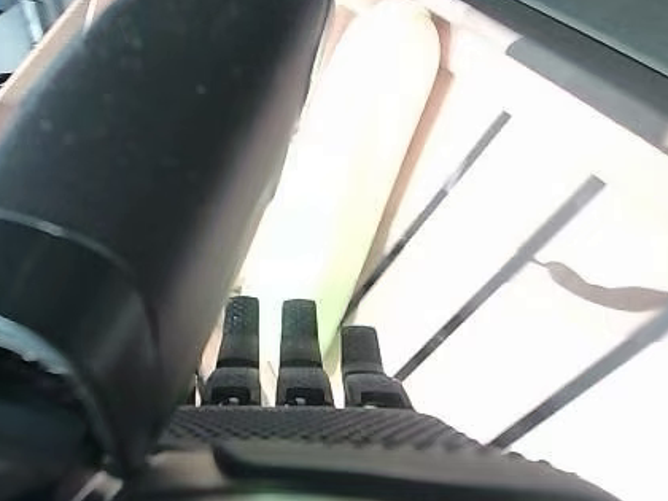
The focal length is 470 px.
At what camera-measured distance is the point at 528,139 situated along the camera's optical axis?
0.30 metres

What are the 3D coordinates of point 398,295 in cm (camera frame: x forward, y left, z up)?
(36.2, -4.6, -3.4)

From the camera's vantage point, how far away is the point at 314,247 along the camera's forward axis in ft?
1.14

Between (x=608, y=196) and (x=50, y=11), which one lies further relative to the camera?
(x=50, y=11)

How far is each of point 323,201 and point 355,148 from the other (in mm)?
41

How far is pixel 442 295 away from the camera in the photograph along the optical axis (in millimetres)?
337

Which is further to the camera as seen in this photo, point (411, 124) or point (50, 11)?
point (50, 11)

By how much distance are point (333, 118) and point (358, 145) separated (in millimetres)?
25

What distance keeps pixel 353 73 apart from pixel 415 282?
0.490ft

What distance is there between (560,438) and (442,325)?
0.301 ft

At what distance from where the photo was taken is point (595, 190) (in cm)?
27.9

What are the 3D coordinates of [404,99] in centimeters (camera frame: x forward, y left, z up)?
(34.2, -4.6, 10.2)

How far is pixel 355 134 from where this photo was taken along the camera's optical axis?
1.089ft

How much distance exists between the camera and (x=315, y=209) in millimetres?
342

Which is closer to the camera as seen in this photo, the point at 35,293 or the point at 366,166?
the point at 35,293

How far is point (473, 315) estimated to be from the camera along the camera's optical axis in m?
0.32

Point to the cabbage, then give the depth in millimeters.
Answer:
(337, 161), 334 millimeters

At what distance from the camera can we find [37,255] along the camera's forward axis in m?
0.05
